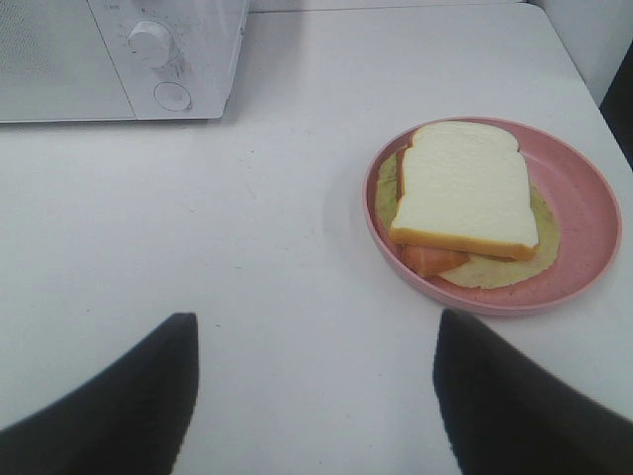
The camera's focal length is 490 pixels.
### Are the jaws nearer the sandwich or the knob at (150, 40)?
The sandwich

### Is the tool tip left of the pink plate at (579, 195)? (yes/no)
Yes

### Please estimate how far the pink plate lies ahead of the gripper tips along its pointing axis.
31.3cm

